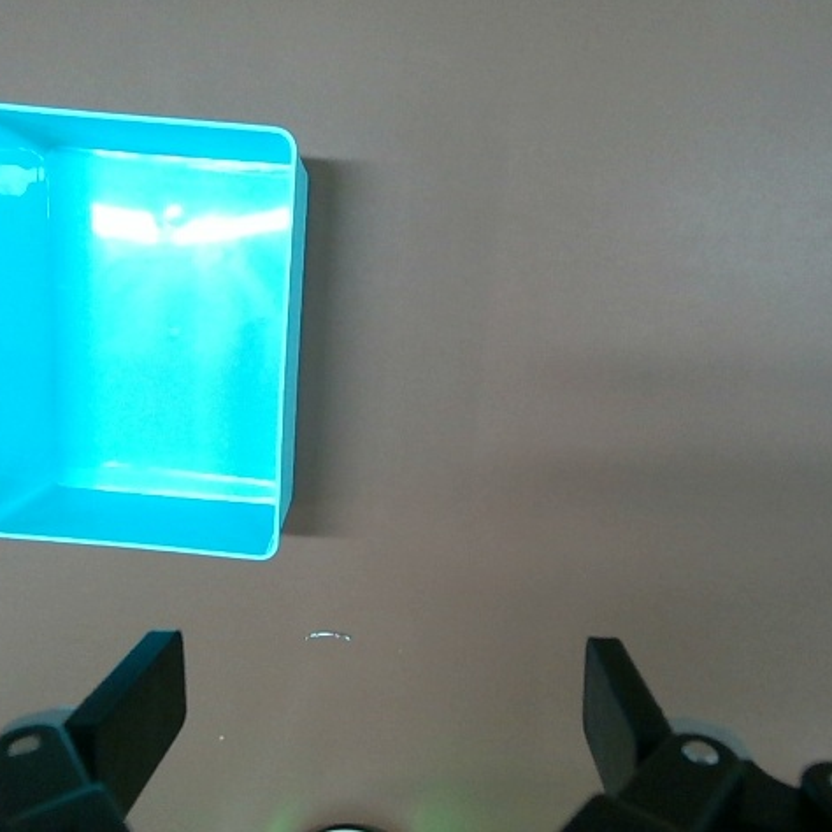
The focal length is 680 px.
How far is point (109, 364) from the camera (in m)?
0.601
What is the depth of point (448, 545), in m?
0.634
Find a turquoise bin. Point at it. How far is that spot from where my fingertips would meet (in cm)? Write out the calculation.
Where the fingertips would meet: at (385, 675), depth: about 16.4 cm
Turquoise bin: at (132, 243), depth: about 58.2 cm
Forward = object depth - fingertip depth = 58.2 - 16.4 = 41.8 cm
Right of the fingertips: about -24.4 cm
Down from the fingertips: about -21.3 cm
Distance = sqrt(forward^2 + right^2 + down^2) = sqrt(41.8^2 + (-24.4)^2 + (-21.3)^2) = 52.9 cm
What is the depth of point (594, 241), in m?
0.584
